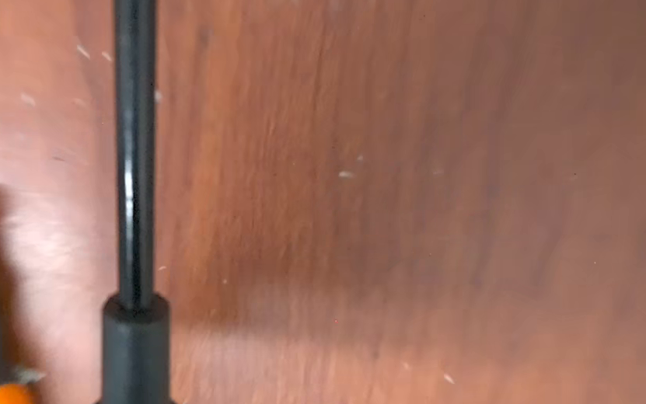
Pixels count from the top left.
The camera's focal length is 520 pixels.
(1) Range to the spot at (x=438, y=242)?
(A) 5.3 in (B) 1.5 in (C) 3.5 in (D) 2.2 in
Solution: (A) 5.3 in
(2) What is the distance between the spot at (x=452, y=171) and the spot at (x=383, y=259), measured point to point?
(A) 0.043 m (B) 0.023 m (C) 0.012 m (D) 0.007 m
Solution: (B) 0.023 m
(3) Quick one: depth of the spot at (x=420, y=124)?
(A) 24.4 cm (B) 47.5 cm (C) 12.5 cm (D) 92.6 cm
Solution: (C) 12.5 cm
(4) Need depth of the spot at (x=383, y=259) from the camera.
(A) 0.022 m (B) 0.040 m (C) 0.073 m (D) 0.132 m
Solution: (D) 0.132 m
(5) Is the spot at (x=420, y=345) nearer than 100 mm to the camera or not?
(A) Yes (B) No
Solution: (B) No
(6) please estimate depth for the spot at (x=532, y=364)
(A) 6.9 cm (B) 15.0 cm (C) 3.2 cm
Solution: (B) 15.0 cm
